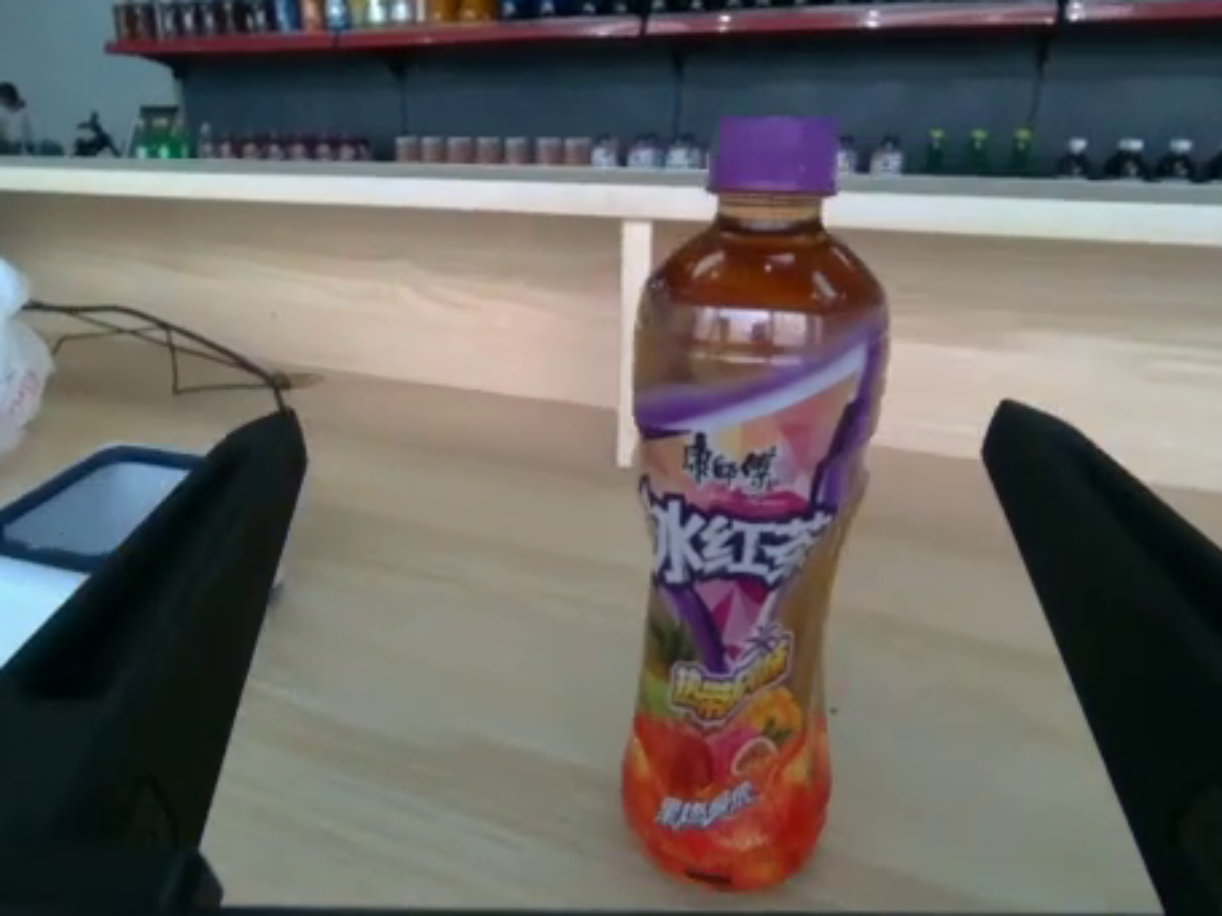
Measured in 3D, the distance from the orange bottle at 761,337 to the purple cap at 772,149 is 0.04 metres.
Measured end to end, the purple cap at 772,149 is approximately 0.03 metres.
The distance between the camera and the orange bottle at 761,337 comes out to 0.20 metres.
